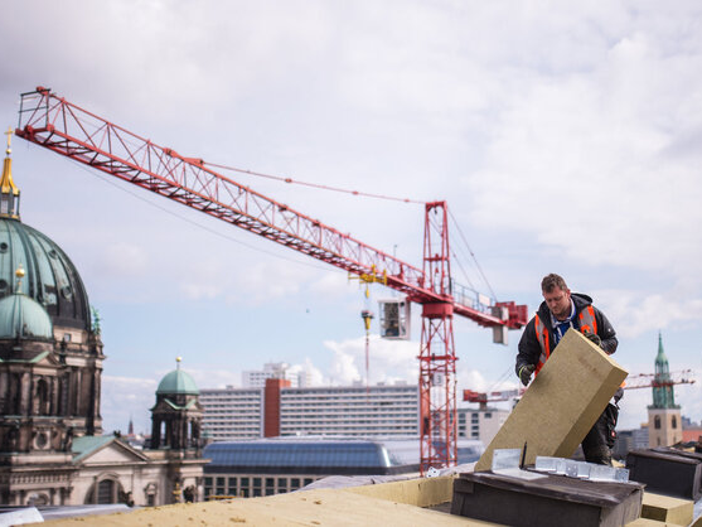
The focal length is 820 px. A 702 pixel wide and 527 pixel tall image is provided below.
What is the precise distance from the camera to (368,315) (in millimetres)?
67129

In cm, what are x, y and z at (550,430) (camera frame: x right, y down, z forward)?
(135, 113, 553)

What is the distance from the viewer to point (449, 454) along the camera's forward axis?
69.1 meters

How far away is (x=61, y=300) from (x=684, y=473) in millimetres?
72959

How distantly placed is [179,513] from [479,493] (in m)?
1.77

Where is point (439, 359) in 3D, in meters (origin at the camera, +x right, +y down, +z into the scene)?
(6.93, 7.55, 64.18)

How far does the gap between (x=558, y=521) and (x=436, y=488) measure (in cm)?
166

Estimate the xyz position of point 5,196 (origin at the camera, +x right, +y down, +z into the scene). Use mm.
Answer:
(-33102, -6470, 80746)

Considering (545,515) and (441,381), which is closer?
(545,515)

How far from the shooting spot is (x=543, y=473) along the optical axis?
16.2 feet

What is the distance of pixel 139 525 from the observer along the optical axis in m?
3.29

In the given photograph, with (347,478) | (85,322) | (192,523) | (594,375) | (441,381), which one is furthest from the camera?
(85,322)

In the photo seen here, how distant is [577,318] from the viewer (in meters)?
6.15

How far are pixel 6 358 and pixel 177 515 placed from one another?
65524 mm

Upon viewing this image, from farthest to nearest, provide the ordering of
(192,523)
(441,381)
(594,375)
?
(441,381), (594,375), (192,523)

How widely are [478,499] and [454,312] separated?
6408 centimetres

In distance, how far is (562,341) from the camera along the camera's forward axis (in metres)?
5.49

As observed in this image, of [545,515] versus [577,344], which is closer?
[545,515]

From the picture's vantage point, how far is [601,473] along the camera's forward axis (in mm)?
4973

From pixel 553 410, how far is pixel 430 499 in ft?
3.47

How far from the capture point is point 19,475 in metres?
61.8

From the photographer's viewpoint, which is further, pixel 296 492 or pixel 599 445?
pixel 599 445

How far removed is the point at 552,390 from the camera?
5.52 meters
